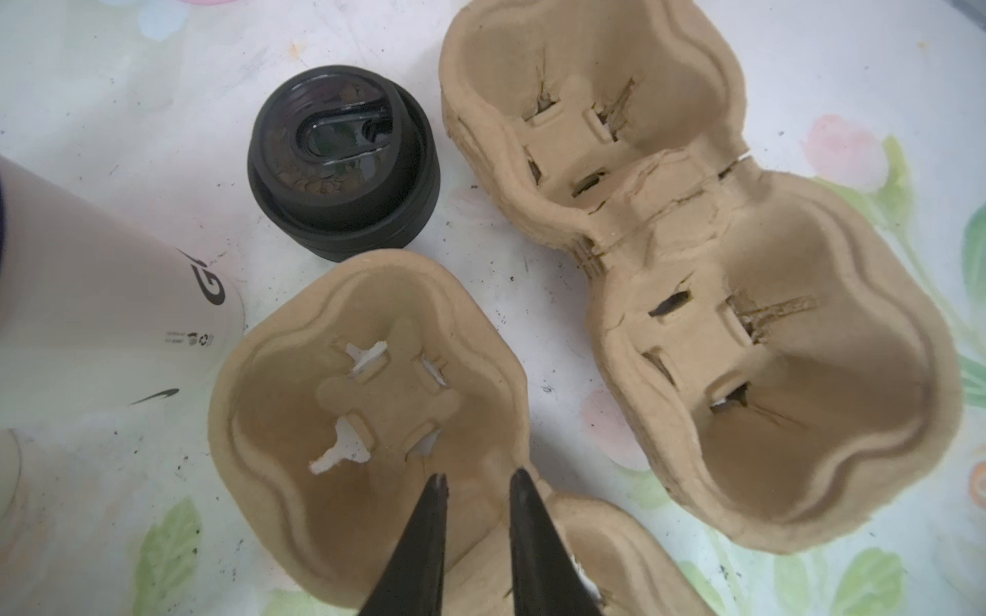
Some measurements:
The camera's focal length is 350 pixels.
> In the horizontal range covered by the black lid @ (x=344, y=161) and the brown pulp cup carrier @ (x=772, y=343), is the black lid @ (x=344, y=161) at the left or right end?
Left
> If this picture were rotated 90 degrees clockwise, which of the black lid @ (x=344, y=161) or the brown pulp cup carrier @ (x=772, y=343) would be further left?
The brown pulp cup carrier
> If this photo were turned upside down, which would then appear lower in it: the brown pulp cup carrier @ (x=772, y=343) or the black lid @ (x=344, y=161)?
The black lid
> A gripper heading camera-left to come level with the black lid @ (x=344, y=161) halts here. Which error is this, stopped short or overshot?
Stopped short
